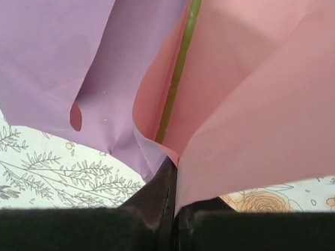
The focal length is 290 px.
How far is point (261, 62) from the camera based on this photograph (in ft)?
0.559

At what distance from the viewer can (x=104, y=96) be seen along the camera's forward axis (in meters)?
0.213

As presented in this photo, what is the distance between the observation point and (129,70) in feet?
0.650

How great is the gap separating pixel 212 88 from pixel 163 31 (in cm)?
4.6

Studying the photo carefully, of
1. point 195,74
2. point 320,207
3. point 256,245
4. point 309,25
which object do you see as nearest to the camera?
point 256,245

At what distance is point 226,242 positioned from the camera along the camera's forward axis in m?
0.032

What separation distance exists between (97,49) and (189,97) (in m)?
0.066

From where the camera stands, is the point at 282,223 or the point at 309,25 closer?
the point at 282,223

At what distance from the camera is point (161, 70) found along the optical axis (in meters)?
0.185

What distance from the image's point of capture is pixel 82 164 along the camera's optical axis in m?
0.249

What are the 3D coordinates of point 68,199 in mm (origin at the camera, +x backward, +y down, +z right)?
(-274, 68, -91)

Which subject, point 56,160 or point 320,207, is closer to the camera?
point 320,207

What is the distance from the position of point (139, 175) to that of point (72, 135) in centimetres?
6.1

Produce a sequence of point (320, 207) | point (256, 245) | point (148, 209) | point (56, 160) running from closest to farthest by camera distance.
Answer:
point (256, 245)
point (148, 209)
point (320, 207)
point (56, 160)

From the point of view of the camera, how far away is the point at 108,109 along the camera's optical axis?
0.217 m

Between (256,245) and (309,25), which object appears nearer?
(256,245)

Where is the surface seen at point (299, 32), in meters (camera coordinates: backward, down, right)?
(-0.159, -0.052, 0.074)

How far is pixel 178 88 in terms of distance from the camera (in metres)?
0.191

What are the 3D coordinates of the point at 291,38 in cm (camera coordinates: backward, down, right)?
(-16.2, -4.9, 7.0)

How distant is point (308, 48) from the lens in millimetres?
161

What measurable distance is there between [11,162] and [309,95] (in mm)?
252

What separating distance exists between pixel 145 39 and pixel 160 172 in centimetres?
10.0

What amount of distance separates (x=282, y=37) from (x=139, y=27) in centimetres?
8.5
